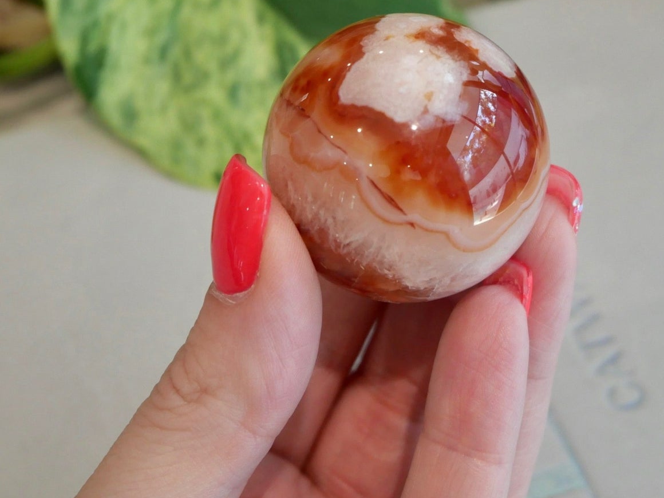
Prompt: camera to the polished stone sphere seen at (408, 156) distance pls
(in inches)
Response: About 6.3 inches.

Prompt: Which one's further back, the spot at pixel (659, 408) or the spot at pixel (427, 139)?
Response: Farther: the spot at pixel (659, 408)

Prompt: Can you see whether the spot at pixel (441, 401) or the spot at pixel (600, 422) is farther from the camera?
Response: Probably the spot at pixel (600, 422).

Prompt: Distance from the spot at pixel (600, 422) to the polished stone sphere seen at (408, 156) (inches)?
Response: ~3.3 inches

